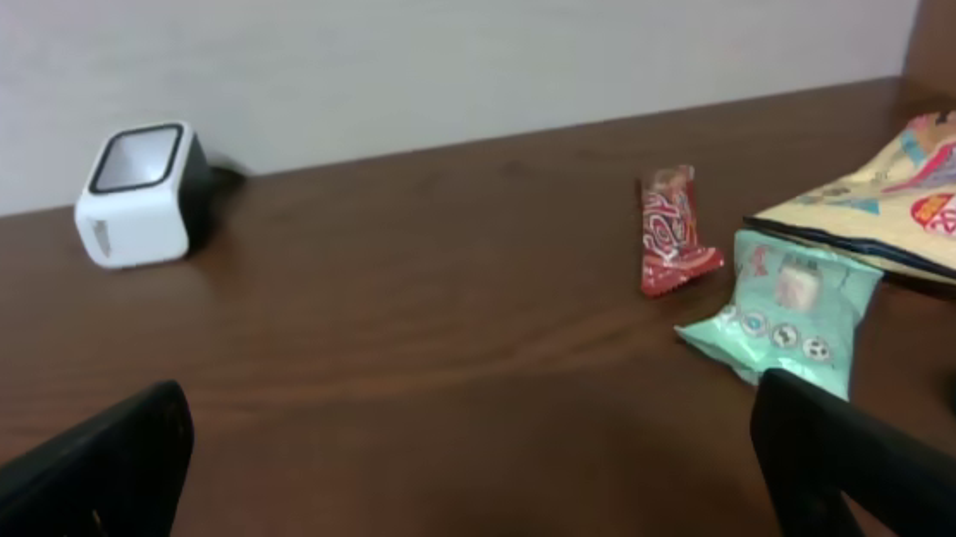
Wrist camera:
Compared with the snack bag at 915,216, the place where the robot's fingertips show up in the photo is lower.
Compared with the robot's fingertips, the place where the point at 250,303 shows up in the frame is higher.
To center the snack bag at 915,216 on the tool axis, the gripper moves 27.1 cm to the right and 6.1 cm down.
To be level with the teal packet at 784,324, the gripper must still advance 17.1 cm.
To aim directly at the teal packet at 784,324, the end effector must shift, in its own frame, down.
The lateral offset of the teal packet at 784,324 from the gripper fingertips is 16.8 cm to the right.
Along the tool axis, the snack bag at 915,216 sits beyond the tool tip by 23.4 cm.
